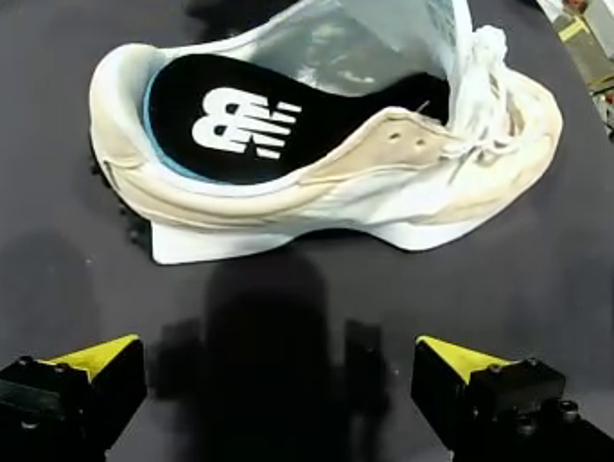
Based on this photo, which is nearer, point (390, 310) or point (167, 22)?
point (390, 310)

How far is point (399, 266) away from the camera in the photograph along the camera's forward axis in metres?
0.232

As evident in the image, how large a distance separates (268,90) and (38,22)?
285 millimetres

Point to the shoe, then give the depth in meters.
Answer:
[320,137], 0.185 meters

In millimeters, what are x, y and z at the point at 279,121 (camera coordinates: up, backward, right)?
(51, -173, -13)

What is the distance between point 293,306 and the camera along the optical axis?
218mm

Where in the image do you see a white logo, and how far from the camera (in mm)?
(232, 119), 154 mm

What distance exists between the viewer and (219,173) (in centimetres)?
14.7

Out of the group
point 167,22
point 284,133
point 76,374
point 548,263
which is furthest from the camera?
point 167,22

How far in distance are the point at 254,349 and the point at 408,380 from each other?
0.310 ft

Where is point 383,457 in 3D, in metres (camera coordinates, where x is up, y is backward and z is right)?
(-0.138, -0.199, 0.048)

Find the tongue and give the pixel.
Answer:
(408, 2)

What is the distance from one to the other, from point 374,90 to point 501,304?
0.163 m

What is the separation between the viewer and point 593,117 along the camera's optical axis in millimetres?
294

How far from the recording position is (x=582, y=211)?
26.2 cm

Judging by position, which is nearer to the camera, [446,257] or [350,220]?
[350,220]

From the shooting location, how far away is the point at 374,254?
0.760 ft

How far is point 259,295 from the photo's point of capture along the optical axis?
0.714 feet

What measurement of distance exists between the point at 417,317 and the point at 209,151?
0.518 feet

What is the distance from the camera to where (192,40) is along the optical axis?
0.262 m
